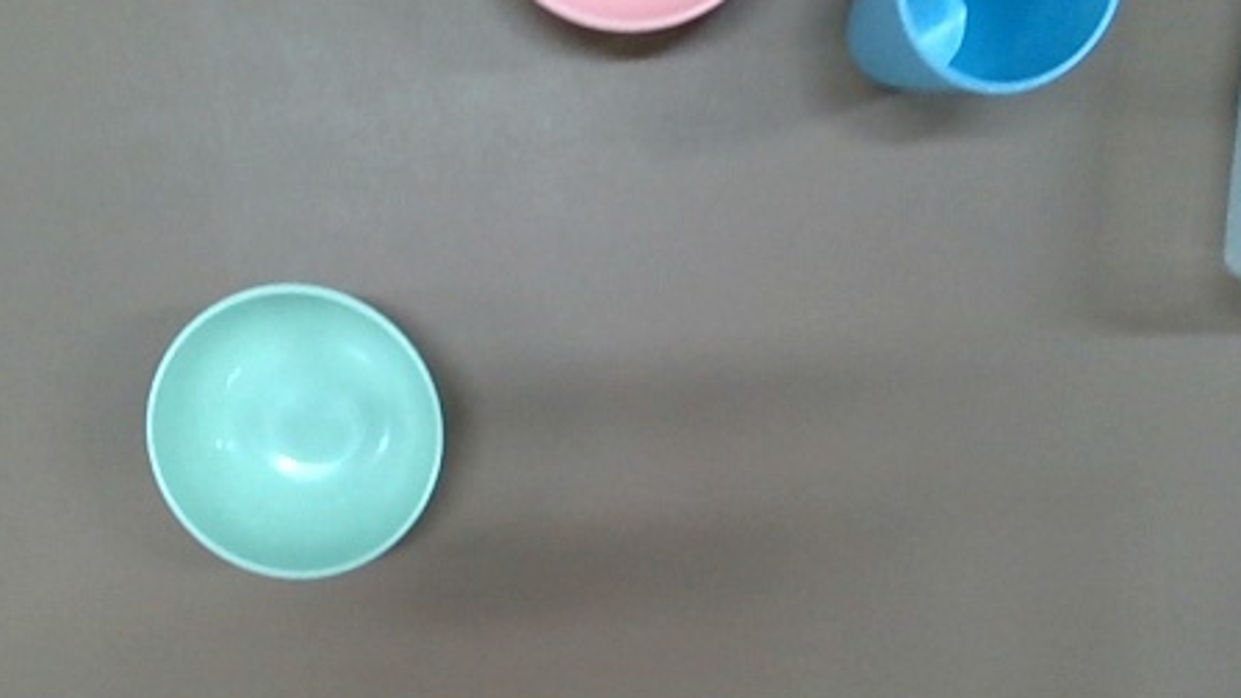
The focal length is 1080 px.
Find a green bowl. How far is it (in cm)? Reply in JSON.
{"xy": [292, 405], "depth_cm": 53.5}
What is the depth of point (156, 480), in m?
0.50
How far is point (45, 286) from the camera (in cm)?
53.0
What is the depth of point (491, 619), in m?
0.56
